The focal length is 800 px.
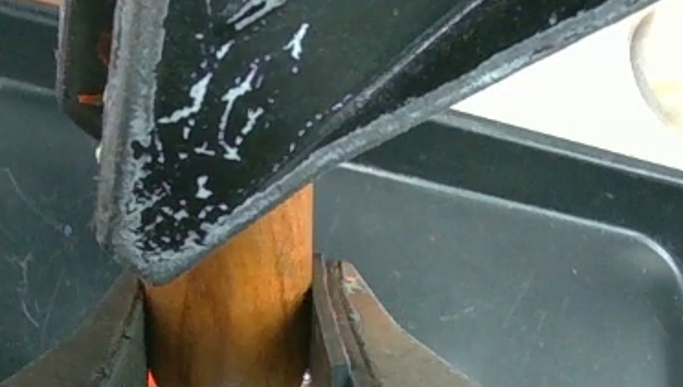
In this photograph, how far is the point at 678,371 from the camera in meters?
0.272

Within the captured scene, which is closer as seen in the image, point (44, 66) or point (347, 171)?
point (44, 66)

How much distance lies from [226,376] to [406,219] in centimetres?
13.7

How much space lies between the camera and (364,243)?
0.810 ft

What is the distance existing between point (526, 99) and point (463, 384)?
0.211m

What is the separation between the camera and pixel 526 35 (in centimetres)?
9.2

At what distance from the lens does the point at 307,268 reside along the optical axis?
0.129 metres

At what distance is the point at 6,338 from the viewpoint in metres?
0.200

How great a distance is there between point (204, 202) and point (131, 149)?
0.012 meters

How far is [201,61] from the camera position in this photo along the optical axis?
0.087 m

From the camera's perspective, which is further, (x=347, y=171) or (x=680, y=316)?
(x=680, y=316)

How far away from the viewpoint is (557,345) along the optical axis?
0.849 ft

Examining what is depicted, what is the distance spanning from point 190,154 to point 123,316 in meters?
0.032

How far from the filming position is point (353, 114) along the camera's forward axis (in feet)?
0.322

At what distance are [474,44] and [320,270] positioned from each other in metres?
0.058

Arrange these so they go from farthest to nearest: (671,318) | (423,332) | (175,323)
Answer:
(671,318)
(423,332)
(175,323)

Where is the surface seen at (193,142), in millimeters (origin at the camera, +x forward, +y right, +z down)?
(92, -18, -6)

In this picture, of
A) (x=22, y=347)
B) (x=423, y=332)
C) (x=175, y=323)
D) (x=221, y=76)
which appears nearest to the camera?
(x=221, y=76)

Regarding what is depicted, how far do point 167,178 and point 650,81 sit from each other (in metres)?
0.255

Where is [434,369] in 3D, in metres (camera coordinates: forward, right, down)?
(0.097, 0.011, 0.021)

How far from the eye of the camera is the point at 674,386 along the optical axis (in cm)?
26.9

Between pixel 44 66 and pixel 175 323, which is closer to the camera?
pixel 175 323

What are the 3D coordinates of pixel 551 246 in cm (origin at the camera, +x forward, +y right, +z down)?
(27.1, 6.8, 1.7)
